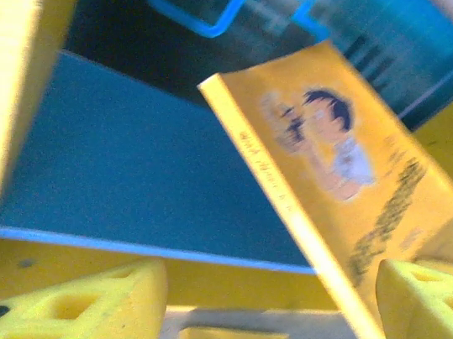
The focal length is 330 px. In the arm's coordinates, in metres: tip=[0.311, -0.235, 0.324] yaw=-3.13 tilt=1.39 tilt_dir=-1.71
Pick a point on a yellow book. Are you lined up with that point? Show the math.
Yellow book: at (355, 190)
Where the gripper would land if lowered vertically: below the image
Offset right in the image ≈ 0.102 m
Offset up in the image ≈ 0.118 m
Image right, in the arm's axes = (cos(yaw), sin(yaw)) = (cos(-3.13), sin(-3.13)) = (-1.000, -0.012)
Image up, in the arm's axes = (-sin(yaw), cos(yaw)) = (0.012, -1.000)
Move = offset right · image right + offset up · image up = 0.102 · (-1.000, -0.012) + 0.118 · (0.012, -1.000) = (-0.101, -0.119) m
Goal = tip + move = (0.311, -0.235) + (-0.101, -0.119) = (0.210, -0.354) m
Length of the move = √((-0.101)² + (-0.119)²) = 0.156 m
Lined up (within 0.02 m)? 0.156 ≥ 0.02, so no
